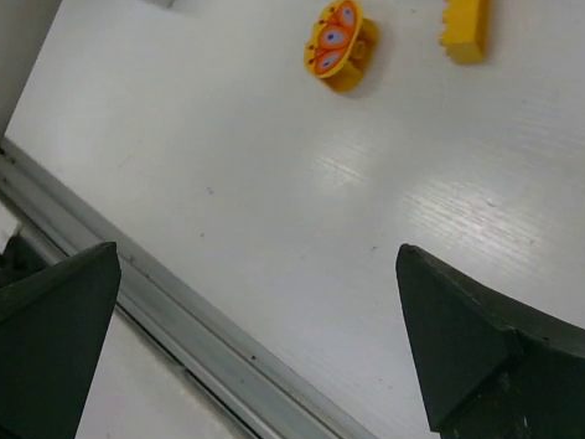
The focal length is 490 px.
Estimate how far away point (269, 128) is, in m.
0.415
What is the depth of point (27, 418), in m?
0.096
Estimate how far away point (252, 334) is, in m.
0.385
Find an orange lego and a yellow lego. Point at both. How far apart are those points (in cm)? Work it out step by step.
Orange lego: at (340, 48), depth ≈ 35.5 cm
Yellow lego: at (466, 16), depth ≈ 30.7 cm
Difference across the image ≈ 7.4 cm
Depth difference = 35.5 - 30.7 = 4.8 cm
Distance = √(difference across the image² + depth difference²) = √(7.4² + 4.8²) = 8.8 cm
